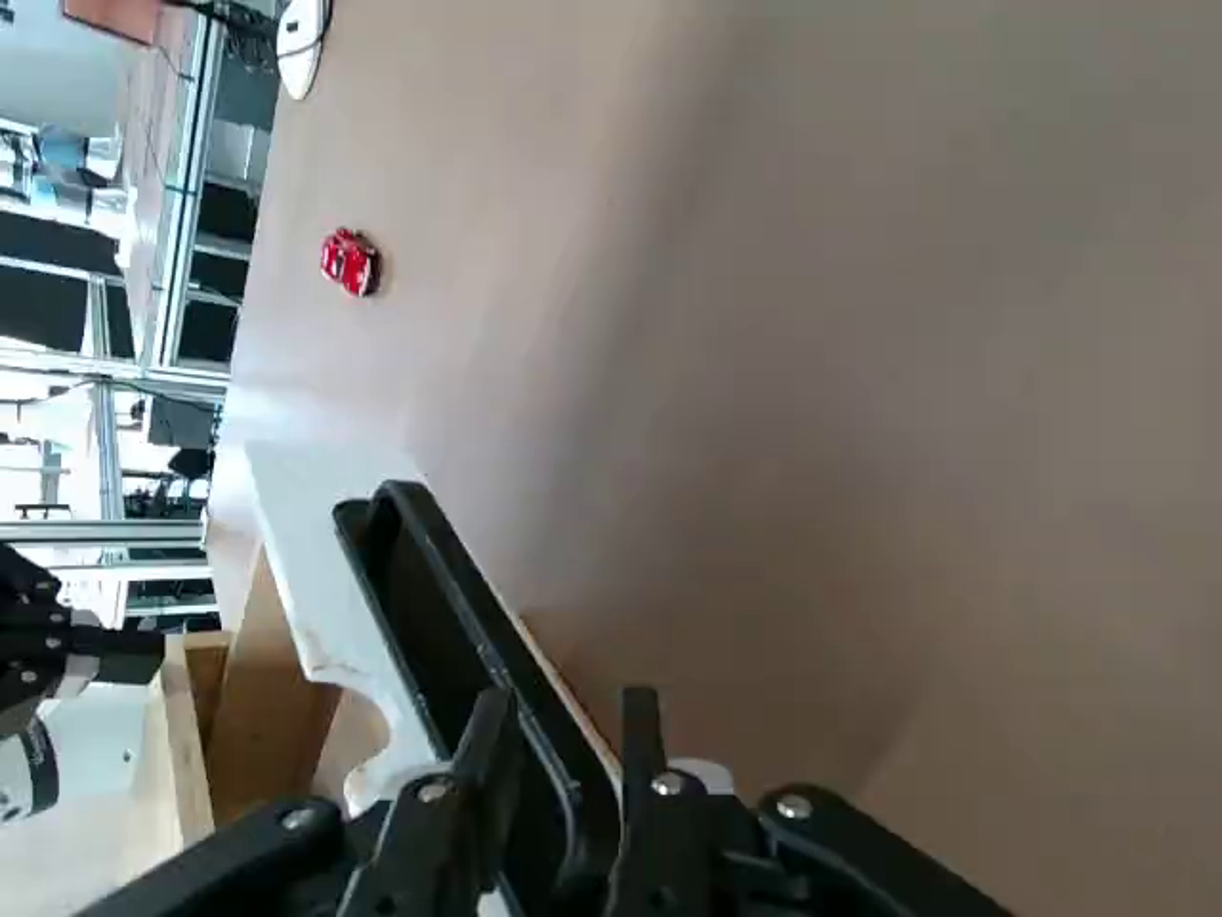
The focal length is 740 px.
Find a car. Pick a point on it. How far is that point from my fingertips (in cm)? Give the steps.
Where the fingertips would meet: at (573, 720), depth ~ 15.6 cm
Car: at (350, 256), depth ~ 73.1 cm
Ahead = object depth - fingertip depth = 73.1 - 15.6 = 57.5 cm
Right of the fingertips ~ -25.2 cm
Down from the fingertips ~ -25.8 cm
Total distance = sqrt(ahead**2 + right**2 + down**2) = sqrt(57.5**2 + (-25.2)**2 + (-25.8)**2) = 67.9 cm
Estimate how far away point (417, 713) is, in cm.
22.9
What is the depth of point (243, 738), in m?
0.387
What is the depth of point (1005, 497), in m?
0.251
